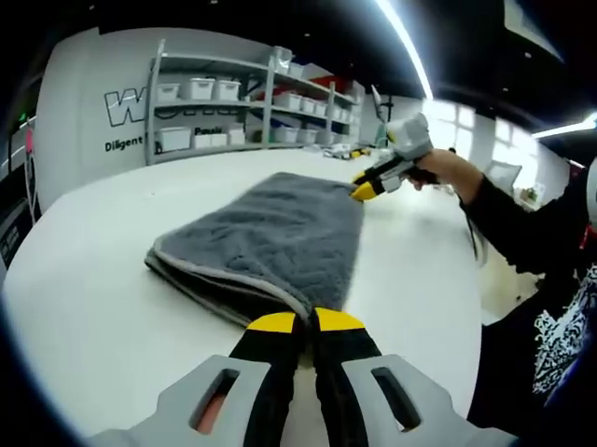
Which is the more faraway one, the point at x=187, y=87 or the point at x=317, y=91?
the point at x=317, y=91
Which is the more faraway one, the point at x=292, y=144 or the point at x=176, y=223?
the point at x=292, y=144
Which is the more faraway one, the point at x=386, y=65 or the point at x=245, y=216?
the point at x=386, y=65
